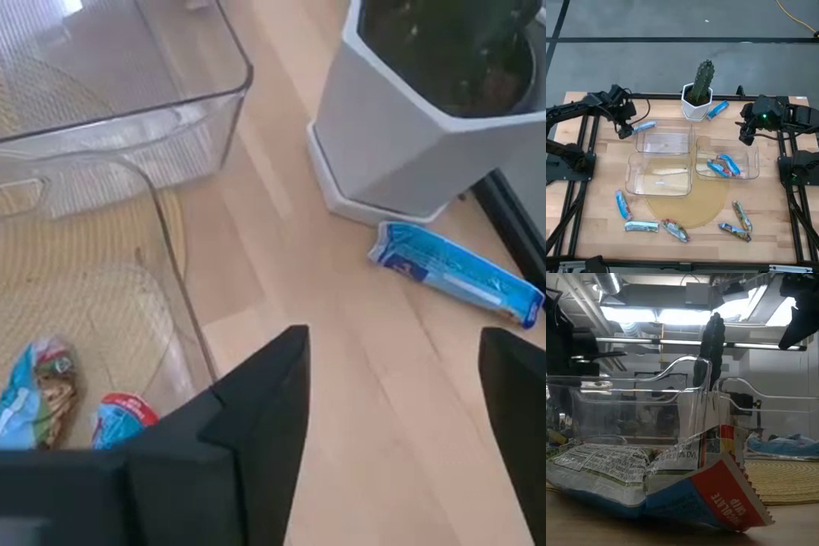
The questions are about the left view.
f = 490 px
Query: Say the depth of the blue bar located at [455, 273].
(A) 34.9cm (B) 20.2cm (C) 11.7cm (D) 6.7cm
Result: (A)
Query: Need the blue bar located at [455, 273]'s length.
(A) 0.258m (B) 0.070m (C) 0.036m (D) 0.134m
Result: (D)
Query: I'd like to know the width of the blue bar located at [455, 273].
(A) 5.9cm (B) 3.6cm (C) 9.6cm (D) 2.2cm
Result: (B)
